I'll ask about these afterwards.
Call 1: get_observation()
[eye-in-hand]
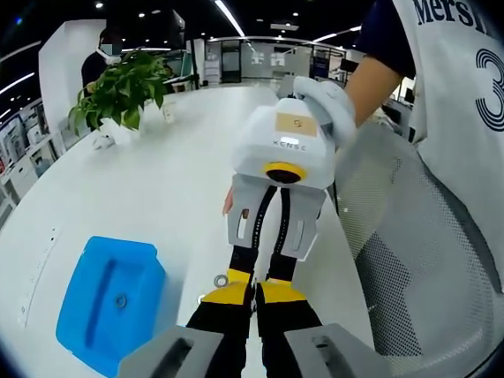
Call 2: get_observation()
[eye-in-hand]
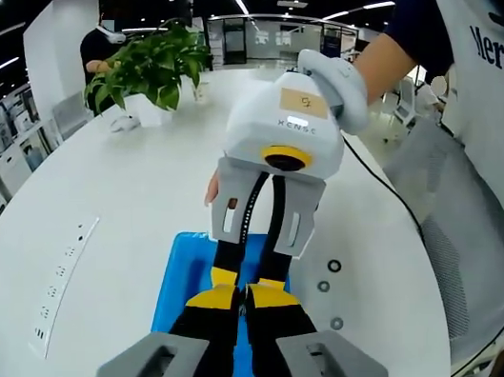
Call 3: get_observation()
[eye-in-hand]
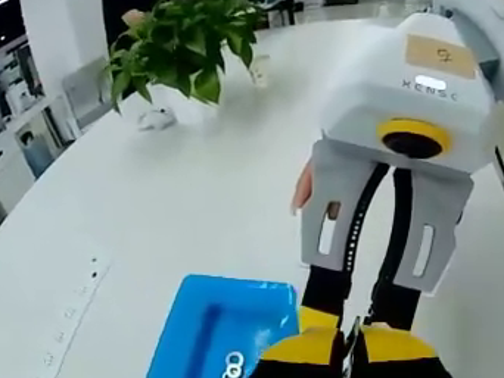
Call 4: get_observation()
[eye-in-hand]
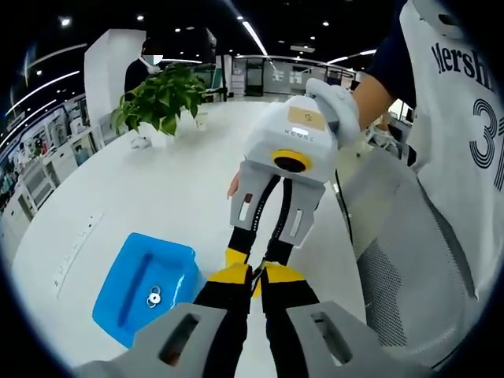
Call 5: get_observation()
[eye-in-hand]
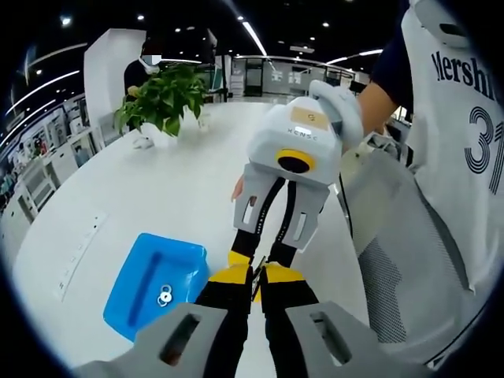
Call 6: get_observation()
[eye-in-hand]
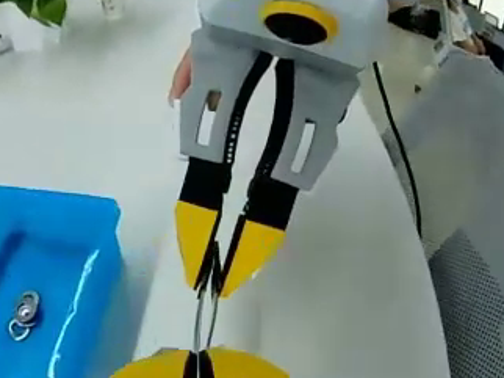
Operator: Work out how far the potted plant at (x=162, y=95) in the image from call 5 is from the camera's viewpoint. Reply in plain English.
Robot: It's about 426 mm away.
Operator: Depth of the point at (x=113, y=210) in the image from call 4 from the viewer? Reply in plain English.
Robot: 306 mm, roughly.
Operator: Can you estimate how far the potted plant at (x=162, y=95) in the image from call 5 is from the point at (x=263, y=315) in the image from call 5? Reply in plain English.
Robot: Straight line: 631 mm.
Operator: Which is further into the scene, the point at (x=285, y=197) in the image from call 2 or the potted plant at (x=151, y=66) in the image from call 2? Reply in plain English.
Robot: I'd go with the potted plant at (x=151, y=66) in the image from call 2.
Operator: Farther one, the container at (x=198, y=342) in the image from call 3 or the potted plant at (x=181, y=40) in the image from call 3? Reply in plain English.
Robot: The potted plant lies farther out.
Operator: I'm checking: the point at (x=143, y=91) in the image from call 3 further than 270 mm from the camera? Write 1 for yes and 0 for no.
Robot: 1
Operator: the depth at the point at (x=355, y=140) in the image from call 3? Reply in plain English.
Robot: It's about 111 mm away.
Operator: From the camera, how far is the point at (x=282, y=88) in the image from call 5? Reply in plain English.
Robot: Close to 5596 mm.
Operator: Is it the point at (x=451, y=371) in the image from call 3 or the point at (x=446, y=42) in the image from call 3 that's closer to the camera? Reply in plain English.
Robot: The point at (x=446, y=42) in the image from call 3, it seems.
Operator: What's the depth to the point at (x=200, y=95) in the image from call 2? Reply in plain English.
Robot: Its depth is about 693 mm.
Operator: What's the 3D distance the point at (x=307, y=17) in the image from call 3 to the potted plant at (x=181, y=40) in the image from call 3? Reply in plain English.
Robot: Around 5884 mm.
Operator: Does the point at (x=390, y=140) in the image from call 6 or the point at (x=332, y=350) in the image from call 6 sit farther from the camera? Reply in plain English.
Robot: That would be the point at (x=390, y=140) in the image from call 6.
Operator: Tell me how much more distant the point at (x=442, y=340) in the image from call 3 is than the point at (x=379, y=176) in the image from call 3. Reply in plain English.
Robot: 72 mm, approximately.
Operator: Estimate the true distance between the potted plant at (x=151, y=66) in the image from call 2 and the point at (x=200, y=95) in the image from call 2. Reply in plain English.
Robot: Best guess: 294 mm.
